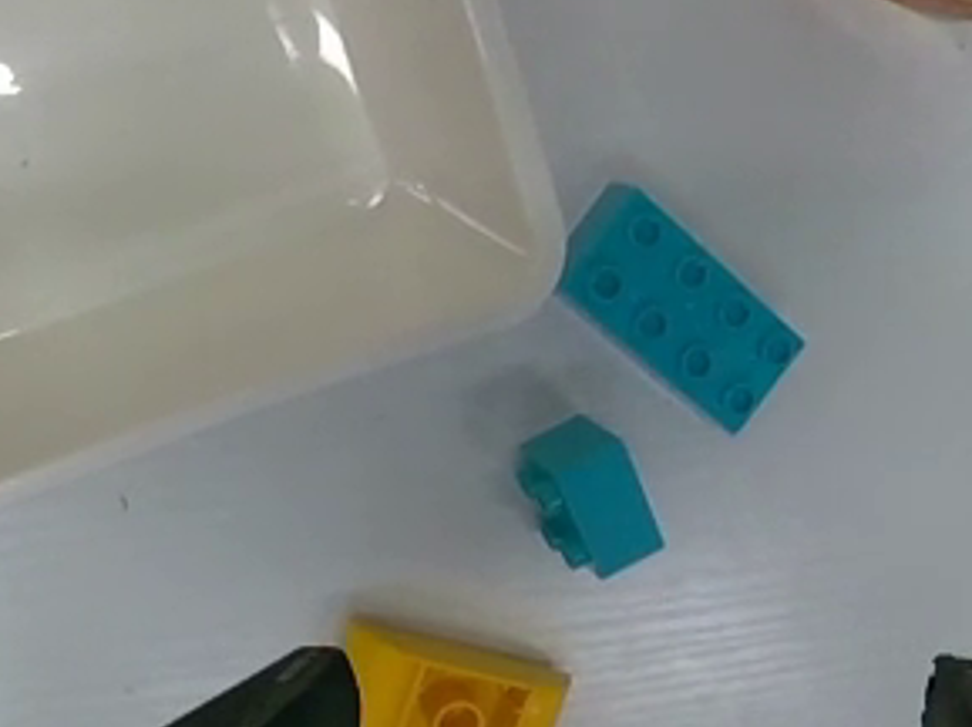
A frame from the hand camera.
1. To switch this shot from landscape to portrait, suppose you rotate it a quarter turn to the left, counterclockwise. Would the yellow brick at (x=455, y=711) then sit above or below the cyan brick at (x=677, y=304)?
below
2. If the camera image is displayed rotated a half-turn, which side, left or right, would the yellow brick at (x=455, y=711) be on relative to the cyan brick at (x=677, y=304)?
right
